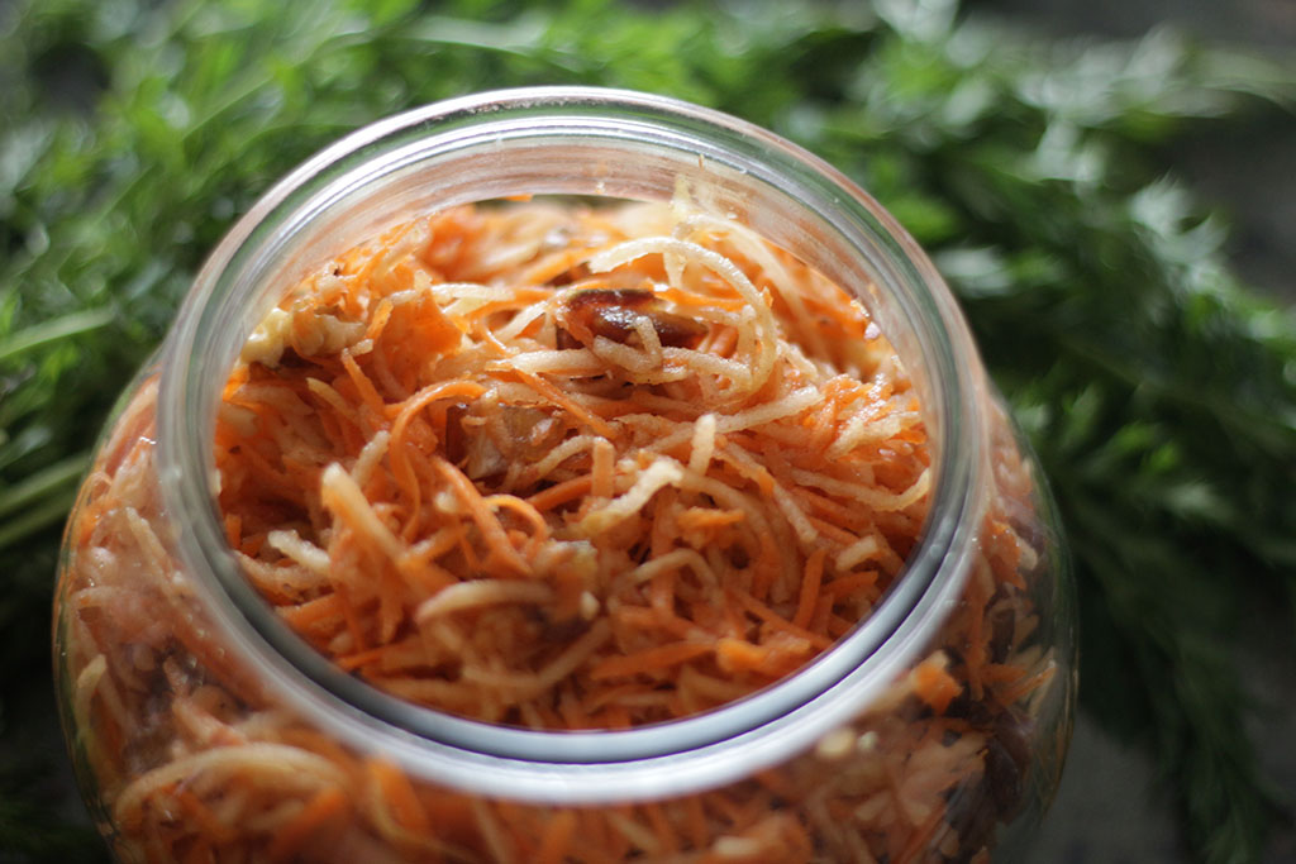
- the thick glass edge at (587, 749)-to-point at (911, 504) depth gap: 0.038 m
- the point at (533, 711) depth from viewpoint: 0.232 m
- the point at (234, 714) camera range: 0.231 m
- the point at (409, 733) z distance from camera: 0.218 m
